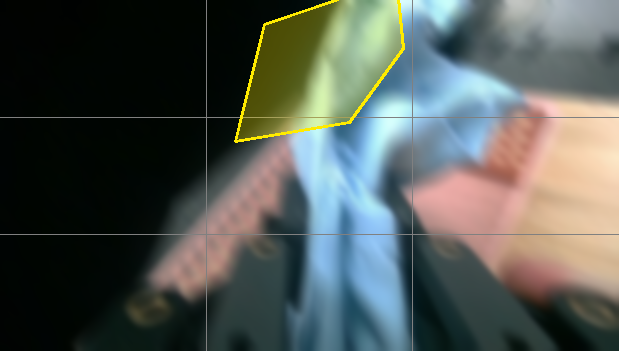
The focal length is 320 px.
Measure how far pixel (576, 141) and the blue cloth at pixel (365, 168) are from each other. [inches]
12.2 in
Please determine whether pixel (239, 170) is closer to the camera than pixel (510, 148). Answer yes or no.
no
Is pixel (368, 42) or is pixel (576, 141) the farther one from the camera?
pixel (576, 141)
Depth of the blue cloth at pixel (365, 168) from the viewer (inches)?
3.5 in
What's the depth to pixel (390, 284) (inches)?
2.8 in
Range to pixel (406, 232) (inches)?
3.2 in
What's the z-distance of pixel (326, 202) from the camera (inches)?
3.2 in
